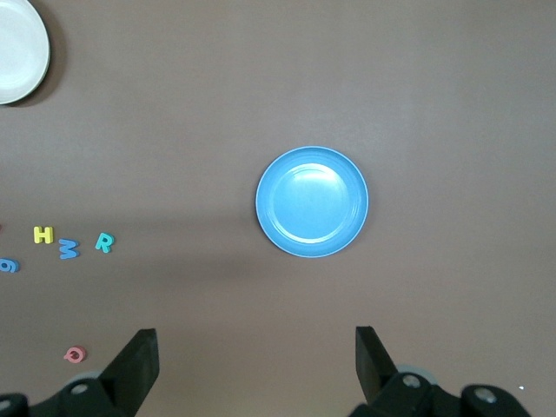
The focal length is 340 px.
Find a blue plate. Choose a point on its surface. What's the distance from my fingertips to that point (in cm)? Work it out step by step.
Where the fingertips would meet: at (257, 332), depth ≈ 16.4 cm
Blue plate: at (311, 201), depth ≈ 61.2 cm
Ahead = object depth − fingertip depth = 61.2 − 16.4 = 44.8 cm
Right of the fingertips ≈ 6.8 cm
Down from the fingertips ≈ -7.4 cm
Total distance = √(ahead² + right² + down²) = √(44.8² + 6.8² + (-7.4)²) = 45.9 cm
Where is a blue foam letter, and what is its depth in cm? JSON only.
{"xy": [105, 241], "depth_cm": 62.6}
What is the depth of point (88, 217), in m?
0.63
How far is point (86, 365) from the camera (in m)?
0.66
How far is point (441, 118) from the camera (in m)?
0.60
